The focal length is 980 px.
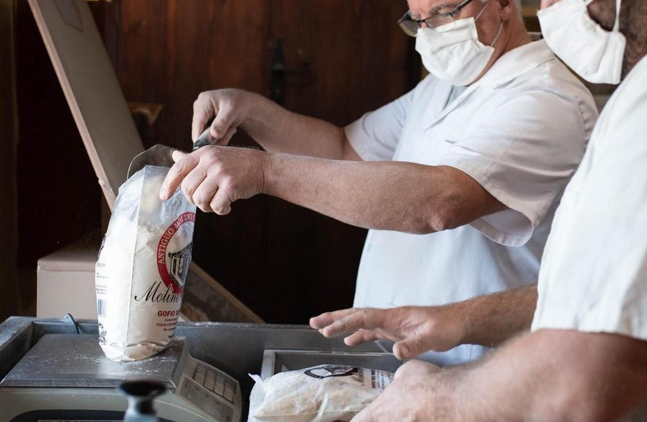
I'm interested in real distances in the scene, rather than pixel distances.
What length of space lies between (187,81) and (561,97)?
1673 millimetres

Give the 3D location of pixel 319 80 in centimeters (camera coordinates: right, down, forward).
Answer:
(-1, -41, 309)

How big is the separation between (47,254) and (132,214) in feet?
3.18

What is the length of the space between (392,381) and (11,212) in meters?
1.33

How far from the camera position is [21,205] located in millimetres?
2300

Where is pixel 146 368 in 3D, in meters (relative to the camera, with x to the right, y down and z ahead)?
(-0.22, 0.20, 1.29)

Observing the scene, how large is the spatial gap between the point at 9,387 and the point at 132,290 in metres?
0.18

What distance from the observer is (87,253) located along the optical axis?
6.63 ft

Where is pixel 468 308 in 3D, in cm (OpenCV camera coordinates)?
(20, 14, 138)

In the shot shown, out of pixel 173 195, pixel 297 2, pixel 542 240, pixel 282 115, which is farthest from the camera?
pixel 297 2

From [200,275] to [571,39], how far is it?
1354 millimetres

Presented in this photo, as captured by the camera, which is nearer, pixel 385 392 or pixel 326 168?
pixel 385 392

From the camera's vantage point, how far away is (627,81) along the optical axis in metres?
0.91

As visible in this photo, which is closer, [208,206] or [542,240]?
[208,206]

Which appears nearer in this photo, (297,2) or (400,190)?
(400,190)

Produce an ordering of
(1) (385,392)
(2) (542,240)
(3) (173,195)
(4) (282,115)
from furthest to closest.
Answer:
(4) (282,115)
(2) (542,240)
(3) (173,195)
(1) (385,392)

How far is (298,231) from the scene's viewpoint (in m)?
3.15

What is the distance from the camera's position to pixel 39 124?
2242 mm

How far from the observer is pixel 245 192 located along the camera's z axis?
1.41m

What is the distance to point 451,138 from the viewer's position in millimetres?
1834

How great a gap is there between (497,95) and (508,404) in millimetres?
940

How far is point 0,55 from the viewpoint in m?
2.19

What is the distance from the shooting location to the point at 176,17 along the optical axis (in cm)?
308
